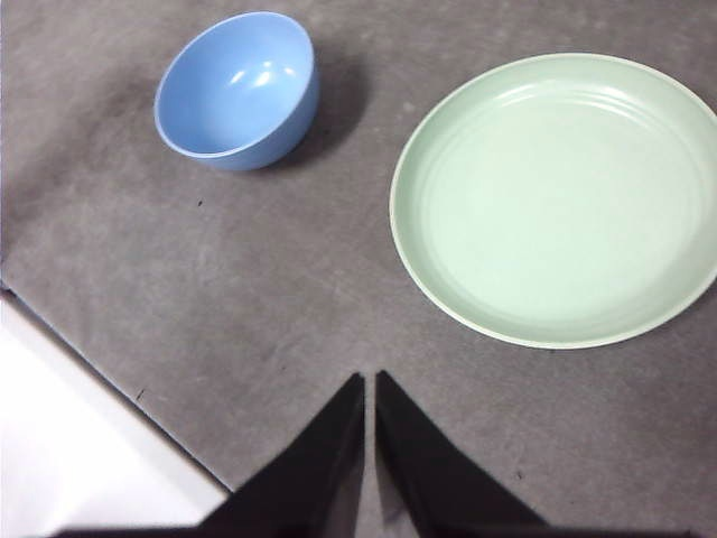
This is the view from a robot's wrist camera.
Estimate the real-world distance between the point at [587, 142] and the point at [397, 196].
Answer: roughly 12.9 cm
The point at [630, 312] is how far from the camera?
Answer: roughly 28.2 cm
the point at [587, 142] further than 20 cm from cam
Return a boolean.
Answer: true
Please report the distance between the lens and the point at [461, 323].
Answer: roughly 32.3 cm
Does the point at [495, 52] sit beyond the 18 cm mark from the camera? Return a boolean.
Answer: true
